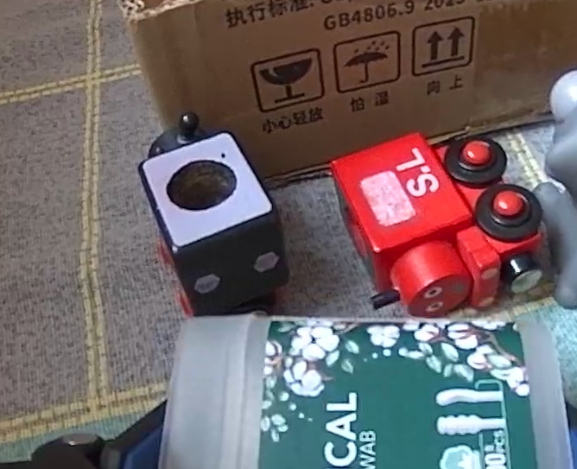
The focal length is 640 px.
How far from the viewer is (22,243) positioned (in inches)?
8.58

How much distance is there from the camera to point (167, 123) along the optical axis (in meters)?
0.187

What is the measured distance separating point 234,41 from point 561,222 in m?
0.105

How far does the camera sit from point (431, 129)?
214 mm

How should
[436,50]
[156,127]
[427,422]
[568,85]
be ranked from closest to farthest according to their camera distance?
[427,422] → [568,85] → [436,50] → [156,127]

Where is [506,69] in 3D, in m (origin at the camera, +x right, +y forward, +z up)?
(0.071, 0.200, 0.055)

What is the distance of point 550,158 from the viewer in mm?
151

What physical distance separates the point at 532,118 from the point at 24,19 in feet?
0.839

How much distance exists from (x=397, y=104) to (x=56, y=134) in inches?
5.55

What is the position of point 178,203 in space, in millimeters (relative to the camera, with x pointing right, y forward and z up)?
(-28, 161, 8)

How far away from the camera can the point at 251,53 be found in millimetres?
175

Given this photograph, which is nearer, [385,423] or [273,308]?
[385,423]

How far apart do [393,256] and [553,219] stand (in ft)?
0.164

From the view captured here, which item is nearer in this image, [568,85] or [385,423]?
[385,423]

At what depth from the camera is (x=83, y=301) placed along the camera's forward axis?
202mm

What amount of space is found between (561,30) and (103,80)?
189mm

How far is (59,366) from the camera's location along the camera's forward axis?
189 millimetres

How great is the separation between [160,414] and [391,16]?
0.403ft

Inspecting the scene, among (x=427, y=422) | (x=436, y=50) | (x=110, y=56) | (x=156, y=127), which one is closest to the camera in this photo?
(x=427, y=422)

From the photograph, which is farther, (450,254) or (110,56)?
(110,56)

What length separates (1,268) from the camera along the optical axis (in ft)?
0.692

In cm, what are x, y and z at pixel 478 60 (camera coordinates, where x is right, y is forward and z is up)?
(6.0, 19.4, 5.6)

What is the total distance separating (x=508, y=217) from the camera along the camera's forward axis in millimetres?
167
